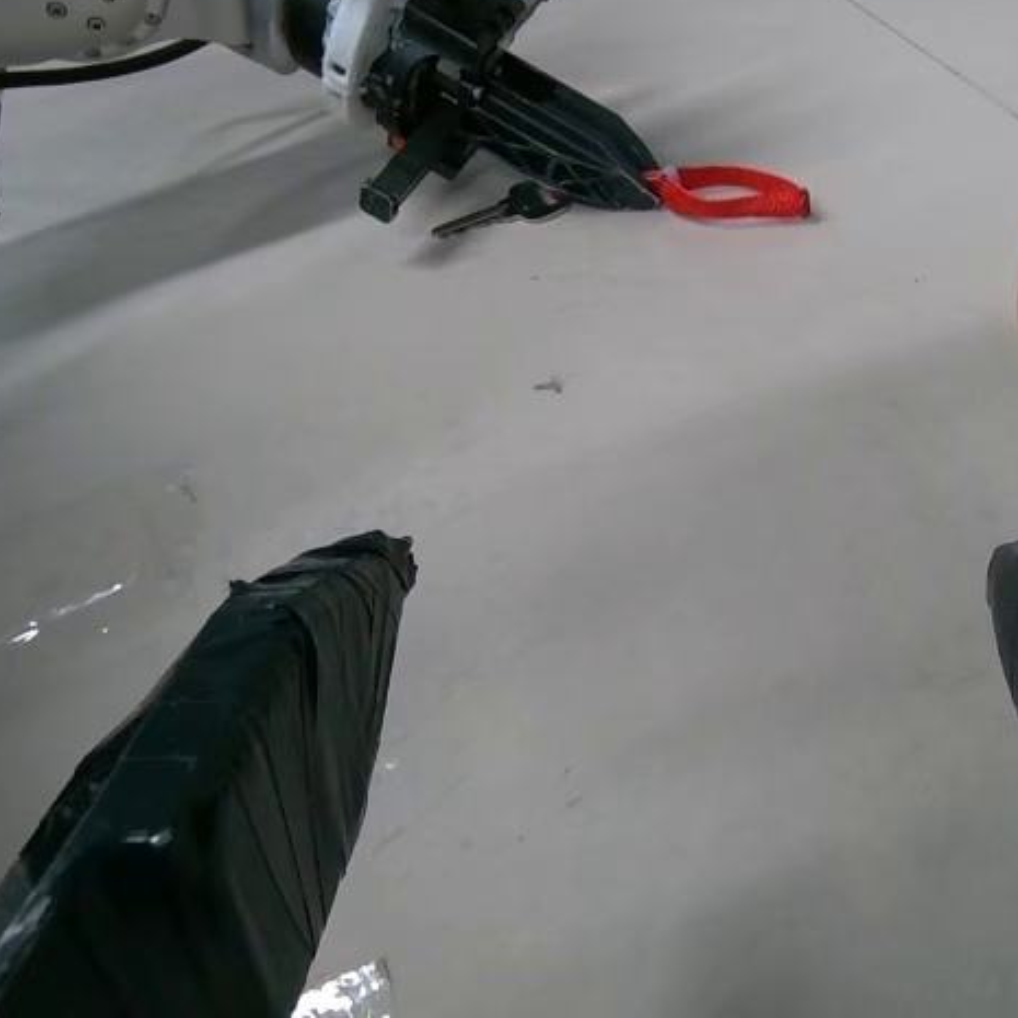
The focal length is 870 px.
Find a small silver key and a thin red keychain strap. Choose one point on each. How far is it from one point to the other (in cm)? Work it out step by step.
Small silver key: at (533, 202), depth ≈ 31.0 cm
Thin red keychain strap: at (776, 198), depth ≈ 29.2 cm
Offset in the image plane ≈ 8.4 cm
Depth offset = 31.0 - 29.2 = 1.8 cm
Straight-line distance = sqrt(offset in the image plane^2 + depth offset^2) = sqrt(8.4^2 + 1.8^2) = 8.6 cm
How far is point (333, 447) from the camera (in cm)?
25.3
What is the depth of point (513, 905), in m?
0.168
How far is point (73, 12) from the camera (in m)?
0.267
